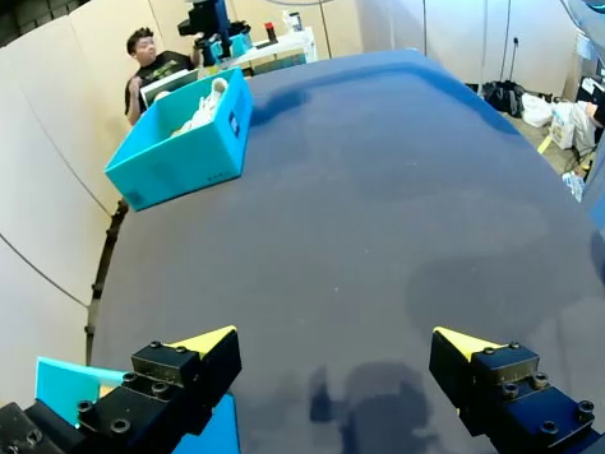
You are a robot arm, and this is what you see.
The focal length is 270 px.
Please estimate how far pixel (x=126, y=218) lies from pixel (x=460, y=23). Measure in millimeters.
That's roughly 2516 mm.
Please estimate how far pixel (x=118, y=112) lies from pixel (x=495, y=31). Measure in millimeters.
That's roughly 3432 mm.
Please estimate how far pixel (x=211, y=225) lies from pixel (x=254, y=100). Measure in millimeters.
That's roughly 516 mm.
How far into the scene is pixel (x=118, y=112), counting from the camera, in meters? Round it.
Approximately 1.92 m.
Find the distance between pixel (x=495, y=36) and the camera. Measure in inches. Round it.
That's 56 in.
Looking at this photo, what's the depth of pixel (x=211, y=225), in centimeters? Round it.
About 48 cm from the camera.
